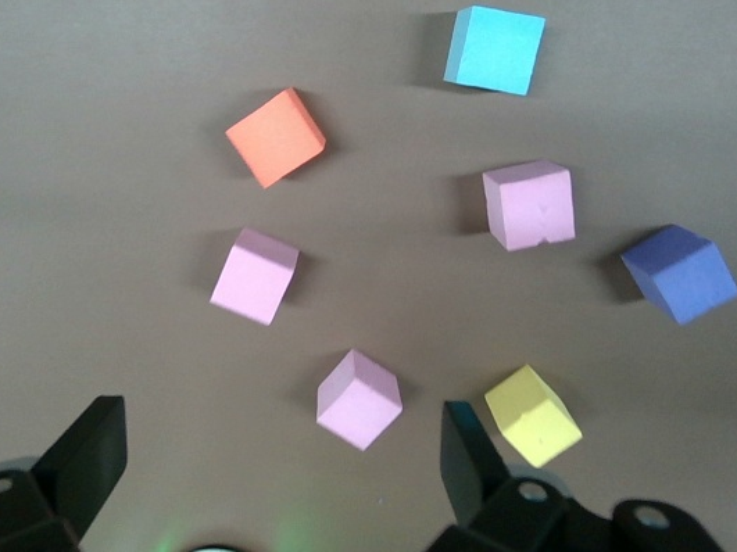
If the pink block at pixel <358, 398> were exchanged with the blue block at pixel <679, 271>, would the pink block at pixel <358, 398> have to travel rightward in the camera's view?

yes

To grab the pink block at pixel <358, 398> from the side while staying clear of the blue block at pixel <679, 271>, approach from its right or left side, camera's view?

left

Shifting my gaze from the purple block at pixel <260, 268> to the yellow block at pixel <530, 414> in this shot, do my eyes move right or left?

right

Claim one: the yellow block at pixel <530, 414> sits left of the purple block at pixel <260, 268>. Claim two: the yellow block at pixel <530, 414> sits right of the purple block at pixel <260, 268>. Which claim is true, the first claim or the second claim?

the second claim

If the robot collected items in top-down order as shown in the photo, which of the yellow block at pixel <530, 414> or the blue block at pixel <679, 271> would be collected later?

the yellow block

